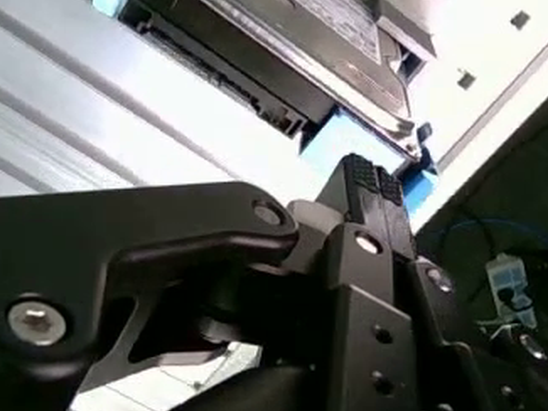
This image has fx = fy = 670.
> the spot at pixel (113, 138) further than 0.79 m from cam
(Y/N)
N
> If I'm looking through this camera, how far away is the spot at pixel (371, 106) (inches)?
8.2
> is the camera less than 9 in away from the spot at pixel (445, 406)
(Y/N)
Y
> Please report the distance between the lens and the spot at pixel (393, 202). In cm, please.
15.2
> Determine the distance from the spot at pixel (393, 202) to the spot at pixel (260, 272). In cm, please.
5.2
